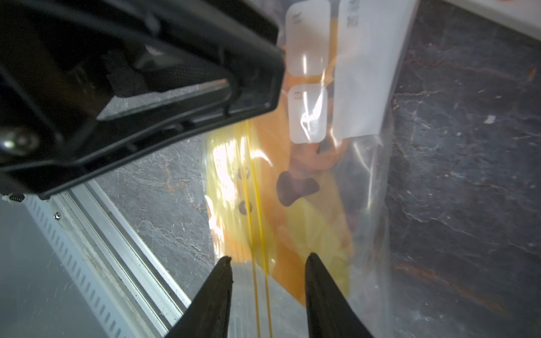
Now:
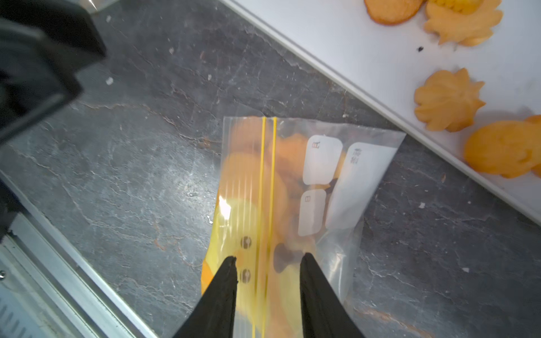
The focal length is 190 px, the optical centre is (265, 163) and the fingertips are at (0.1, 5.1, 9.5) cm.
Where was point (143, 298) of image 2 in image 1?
[158, 239]
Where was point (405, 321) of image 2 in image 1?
[457, 282]
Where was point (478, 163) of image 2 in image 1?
out of view
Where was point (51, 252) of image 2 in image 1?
[89, 198]
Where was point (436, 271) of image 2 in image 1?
[513, 215]
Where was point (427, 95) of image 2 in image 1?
out of view
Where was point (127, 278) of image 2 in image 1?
[144, 221]
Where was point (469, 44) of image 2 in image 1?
out of view
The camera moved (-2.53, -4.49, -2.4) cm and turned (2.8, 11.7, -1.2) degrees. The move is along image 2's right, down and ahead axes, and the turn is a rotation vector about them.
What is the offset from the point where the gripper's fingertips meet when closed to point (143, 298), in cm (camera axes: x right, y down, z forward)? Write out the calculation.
Same point in image 1: (158, 239)
Lens distortion: small
Without the rotation = (158, 239) rotated by (-2.8, -11.7, 1.2) degrees = (94, 260)
Parallax in x = 94 - 143 = -49 px
Pixels from centre = 94 - 265 = -171 px
Depth = (focal length * move right - pixels from centre * move ahead) / parallax = (190 * (-2.53) - (-171) * (-2.4)) / (-49) = (-480.7 - 410.4) / (-49) = -891.1 / (-49) = 18.2 cm
Right of the camera ~ -11.7 cm
Down from the camera ~ 12.1 cm
From the fingertips = (right, down, depth) - fingertips = (-11.7, 12.1, 18.2) - (0.1, 5.1, 9.5) = (-11.8, 7.0, 8.7) cm
Between the fingers? no
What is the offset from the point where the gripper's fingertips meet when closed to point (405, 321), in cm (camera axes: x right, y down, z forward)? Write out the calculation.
Same point in image 1: (457, 282)
Lens distortion: small, but non-square pixels can throw off triangulation
Depth ~ 15.0 cm
Right of the camera ~ 11.1 cm
Down from the camera ~ 11.7 cm
From the fingertips = (right, down, depth) - fingertips = (11.1, 11.7, 15.0) - (0.1, 5.1, 9.5) = (11.0, 6.6, 5.5) cm
Between the fingers? no
